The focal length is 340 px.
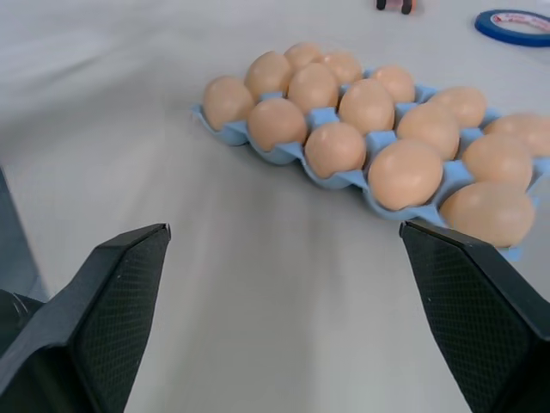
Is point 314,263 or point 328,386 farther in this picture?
point 314,263

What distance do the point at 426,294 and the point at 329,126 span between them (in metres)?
0.149

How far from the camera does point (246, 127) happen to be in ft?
0.803

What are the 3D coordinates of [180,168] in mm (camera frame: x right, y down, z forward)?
(-68, -28, 257)

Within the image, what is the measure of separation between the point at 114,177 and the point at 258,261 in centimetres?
12.9

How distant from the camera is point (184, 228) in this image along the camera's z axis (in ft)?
0.712

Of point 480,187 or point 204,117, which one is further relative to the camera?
point 204,117

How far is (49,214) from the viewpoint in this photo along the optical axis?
0.223 metres

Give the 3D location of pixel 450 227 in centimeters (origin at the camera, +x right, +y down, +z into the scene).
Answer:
(10.1, 1.2, 19.0)

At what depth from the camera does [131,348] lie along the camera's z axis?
73 millimetres

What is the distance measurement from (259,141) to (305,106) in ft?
0.165

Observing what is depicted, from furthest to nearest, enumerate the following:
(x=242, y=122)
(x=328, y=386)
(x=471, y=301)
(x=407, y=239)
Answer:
(x=242, y=122)
(x=328, y=386)
(x=407, y=239)
(x=471, y=301)

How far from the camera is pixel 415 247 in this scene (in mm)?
94

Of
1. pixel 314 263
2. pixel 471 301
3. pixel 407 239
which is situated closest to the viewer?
pixel 471 301

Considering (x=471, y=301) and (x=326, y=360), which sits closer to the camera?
(x=471, y=301)

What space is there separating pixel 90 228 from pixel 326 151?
158 mm

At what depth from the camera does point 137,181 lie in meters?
0.246

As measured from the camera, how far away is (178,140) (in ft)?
0.921

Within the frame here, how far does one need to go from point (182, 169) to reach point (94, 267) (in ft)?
0.640

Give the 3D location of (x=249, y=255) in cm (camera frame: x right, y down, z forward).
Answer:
(-1.3, 3.0, 20.3)

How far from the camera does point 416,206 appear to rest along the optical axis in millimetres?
189

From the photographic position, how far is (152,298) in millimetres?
88

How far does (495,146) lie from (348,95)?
10.2cm
